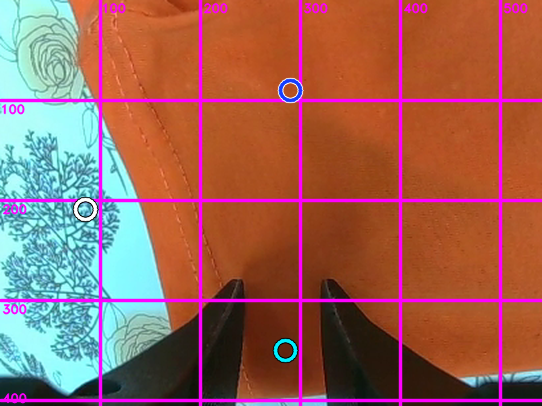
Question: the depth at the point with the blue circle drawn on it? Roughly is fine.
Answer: Close to 13 cm.

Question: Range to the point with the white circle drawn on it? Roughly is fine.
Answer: It's about 17 cm away.

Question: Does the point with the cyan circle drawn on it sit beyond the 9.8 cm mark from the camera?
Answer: Yes

